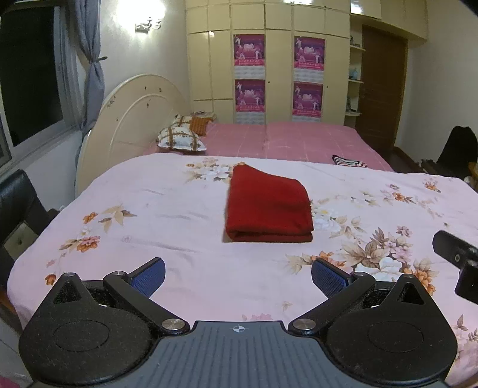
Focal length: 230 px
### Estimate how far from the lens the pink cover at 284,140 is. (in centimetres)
approx. 171.0 cm

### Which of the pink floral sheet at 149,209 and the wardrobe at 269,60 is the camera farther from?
the wardrobe

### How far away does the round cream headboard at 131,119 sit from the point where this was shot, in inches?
approx. 59.1 in

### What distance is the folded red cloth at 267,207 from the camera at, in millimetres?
approx. 580 mm

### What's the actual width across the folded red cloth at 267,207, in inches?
approx. 8.9 in

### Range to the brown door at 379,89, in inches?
approx. 102.6 in

